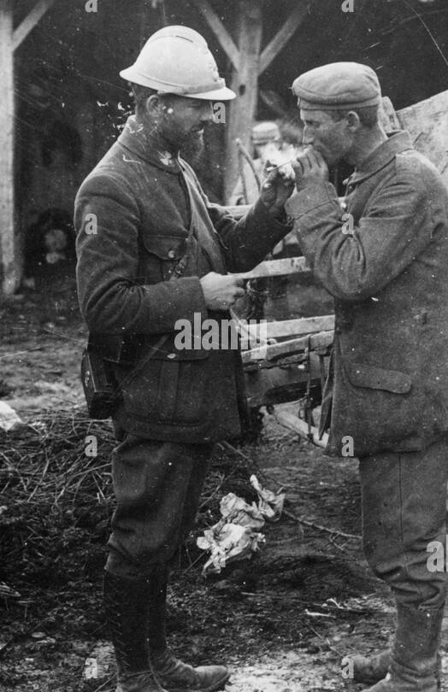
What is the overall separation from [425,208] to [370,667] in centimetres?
149

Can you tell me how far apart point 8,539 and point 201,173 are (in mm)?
8502

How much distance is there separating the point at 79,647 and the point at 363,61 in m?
9.55

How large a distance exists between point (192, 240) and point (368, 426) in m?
0.75

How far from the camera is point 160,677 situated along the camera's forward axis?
3336 mm

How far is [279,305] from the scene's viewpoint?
475 cm

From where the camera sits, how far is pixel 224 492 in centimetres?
475

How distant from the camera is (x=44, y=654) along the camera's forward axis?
364 centimetres

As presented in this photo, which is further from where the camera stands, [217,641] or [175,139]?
[217,641]

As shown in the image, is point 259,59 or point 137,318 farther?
point 259,59

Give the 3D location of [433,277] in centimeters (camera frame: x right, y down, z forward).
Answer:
(60, -20, 303)

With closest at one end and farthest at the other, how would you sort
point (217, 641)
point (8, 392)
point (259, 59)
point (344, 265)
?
point (344, 265), point (217, 641), point (8, 392), point (259, 59)

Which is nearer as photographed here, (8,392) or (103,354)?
(103,354)

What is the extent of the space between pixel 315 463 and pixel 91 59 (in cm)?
788

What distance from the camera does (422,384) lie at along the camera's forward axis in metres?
3.02

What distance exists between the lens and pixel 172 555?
10.4ft

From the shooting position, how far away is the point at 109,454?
4970mm

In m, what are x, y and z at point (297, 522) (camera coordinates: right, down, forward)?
(0.33, 0.80, 4.77)

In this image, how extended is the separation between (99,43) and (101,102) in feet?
2.24

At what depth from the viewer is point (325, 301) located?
4873 millimetres

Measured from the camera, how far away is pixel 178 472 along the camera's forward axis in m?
3.10

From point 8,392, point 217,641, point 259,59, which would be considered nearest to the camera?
point 217,641

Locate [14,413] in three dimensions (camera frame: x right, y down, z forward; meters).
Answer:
(-1.14, 0.37, 5.73)
